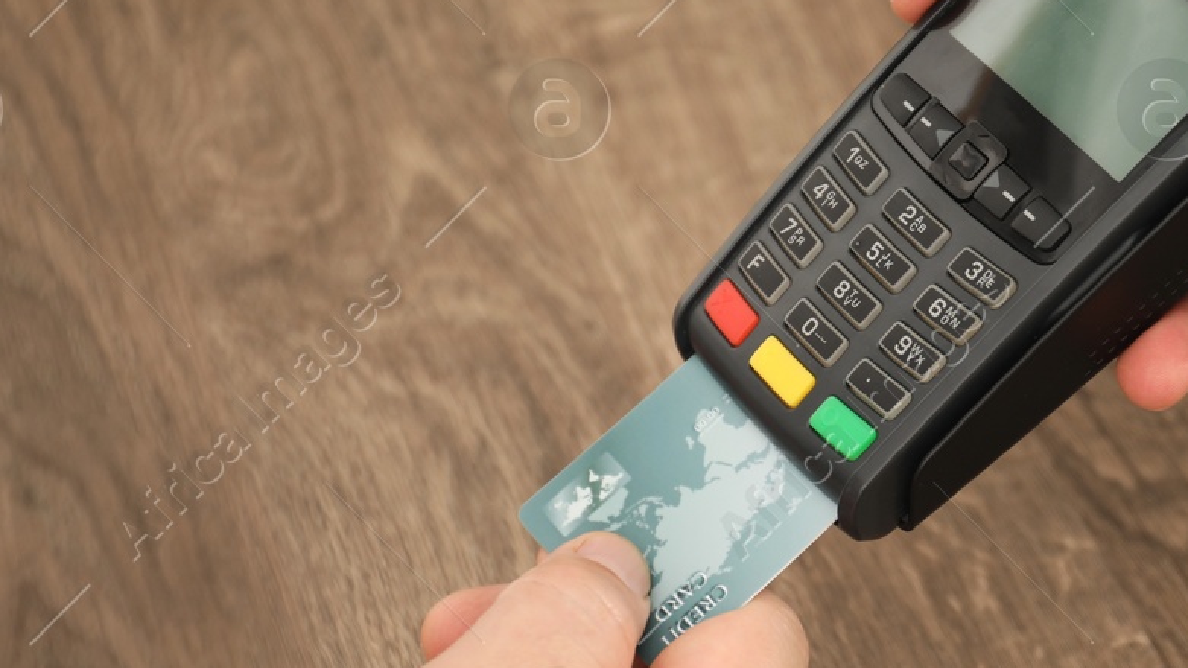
<question>Tell me how far into the scene the black card terminal seen at (1070, 154) sits, measured from the camera. [cm] Just the number.</question>
<answer>46.2</answer>
<question>Tell me how far into the scene the spot at (102, 37) sits, measured from the camera. [cm] Just the number.</question>
<answer>56.1</answer>
<question>Tell me how far into the scene the teal credit card seen at (688, 502) sits, measured from the camera. [cm] Just the number.</question>
<answer>46.6</answer>
